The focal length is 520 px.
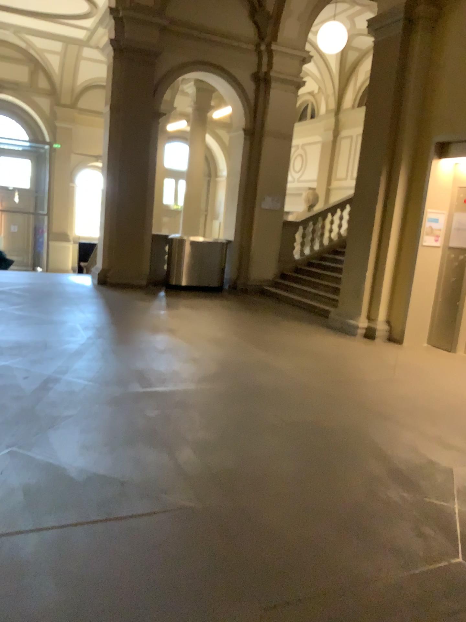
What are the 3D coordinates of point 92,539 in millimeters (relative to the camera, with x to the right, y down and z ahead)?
(-612, 992, 2250)

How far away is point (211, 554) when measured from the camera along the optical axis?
2.23m

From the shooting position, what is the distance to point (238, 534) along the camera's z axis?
2.38 meters

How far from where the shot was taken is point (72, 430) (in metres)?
3.31

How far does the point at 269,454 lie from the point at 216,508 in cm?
72

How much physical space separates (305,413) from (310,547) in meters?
1.69

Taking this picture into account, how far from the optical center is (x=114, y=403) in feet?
12.6

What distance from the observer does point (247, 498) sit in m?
2.70

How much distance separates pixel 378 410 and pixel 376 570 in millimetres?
2096

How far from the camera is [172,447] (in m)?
3.21

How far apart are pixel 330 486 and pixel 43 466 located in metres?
1.58

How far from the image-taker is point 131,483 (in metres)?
2.74

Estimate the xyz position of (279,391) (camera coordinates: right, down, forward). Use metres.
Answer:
(0.39, 0.70, 4.47)

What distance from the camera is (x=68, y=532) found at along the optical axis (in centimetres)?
229

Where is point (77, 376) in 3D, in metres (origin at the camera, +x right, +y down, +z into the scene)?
(-1.30, 0.56, 4.32)

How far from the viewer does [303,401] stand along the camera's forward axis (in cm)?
428
